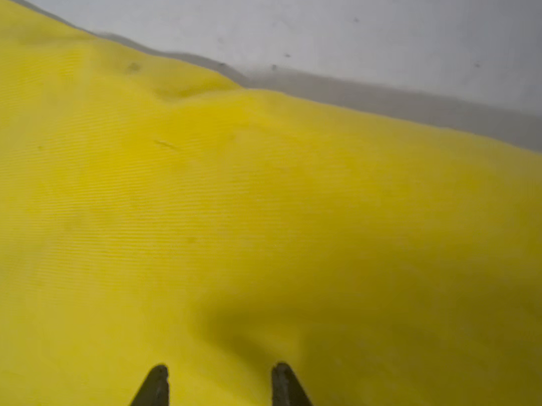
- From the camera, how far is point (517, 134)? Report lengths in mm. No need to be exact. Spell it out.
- One hundred five millimetres
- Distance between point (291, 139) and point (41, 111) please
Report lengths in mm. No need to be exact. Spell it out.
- One hundred eight millimetres
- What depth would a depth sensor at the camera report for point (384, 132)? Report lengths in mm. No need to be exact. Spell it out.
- One hundred three millimetres
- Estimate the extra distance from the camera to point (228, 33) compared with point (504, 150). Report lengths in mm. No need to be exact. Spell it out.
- Twenty millimetres
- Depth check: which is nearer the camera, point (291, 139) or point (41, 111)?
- Point (291, 139)
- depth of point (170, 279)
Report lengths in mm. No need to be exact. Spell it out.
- One hundred nineteen millimetres
